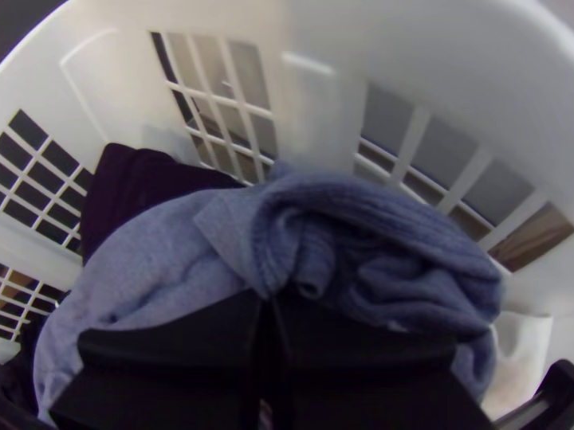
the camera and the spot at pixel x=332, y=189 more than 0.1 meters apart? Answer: Nope.
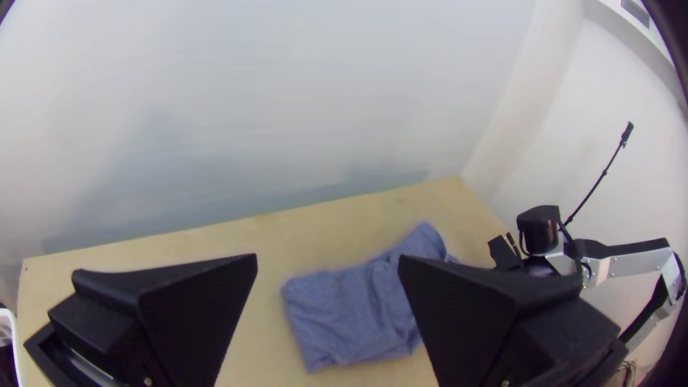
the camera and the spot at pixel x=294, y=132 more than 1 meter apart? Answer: Nope.
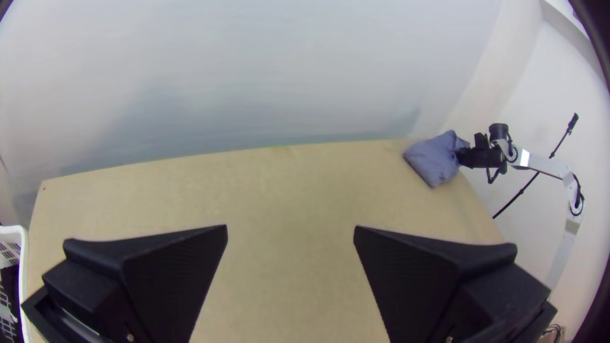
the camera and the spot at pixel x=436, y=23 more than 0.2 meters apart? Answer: Yep.
